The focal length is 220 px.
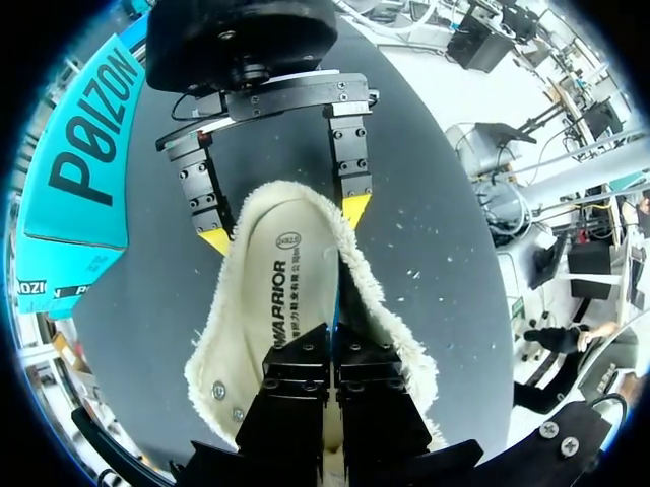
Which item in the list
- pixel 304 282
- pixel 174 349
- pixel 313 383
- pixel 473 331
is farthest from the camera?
pixel 473 331

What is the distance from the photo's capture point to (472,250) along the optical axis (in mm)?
185

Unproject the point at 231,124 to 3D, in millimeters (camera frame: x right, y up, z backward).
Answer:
(-55, 69, -94)

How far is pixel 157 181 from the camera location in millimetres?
165

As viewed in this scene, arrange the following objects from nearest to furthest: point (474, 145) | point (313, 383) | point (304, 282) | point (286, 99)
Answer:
point (313, 383)
point (286, 99)
point (304, 282)
point (474, 145)

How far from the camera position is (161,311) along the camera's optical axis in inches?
6.17

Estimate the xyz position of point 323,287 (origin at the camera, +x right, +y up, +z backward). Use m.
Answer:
(-0.004, -0.021, -0.117)

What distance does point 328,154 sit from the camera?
179 millimetres

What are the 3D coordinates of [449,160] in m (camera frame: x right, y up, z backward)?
(0.126, 0.095, -0.191)

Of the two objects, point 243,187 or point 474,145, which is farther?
point 474,145

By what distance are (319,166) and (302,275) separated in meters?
0.103

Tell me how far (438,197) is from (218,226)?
189mm

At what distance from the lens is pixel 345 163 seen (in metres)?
0.122

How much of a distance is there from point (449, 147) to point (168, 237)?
306 millimetres

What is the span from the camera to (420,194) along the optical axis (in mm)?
184

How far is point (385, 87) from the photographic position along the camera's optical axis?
19.4 cm

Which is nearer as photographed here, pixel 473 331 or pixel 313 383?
pixel 313 383

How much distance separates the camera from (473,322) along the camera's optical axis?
0.179m

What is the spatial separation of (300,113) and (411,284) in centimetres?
19.5

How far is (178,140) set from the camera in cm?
9.1

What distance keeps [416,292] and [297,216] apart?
120 mm

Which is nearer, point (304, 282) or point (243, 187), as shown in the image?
point (304, 282)
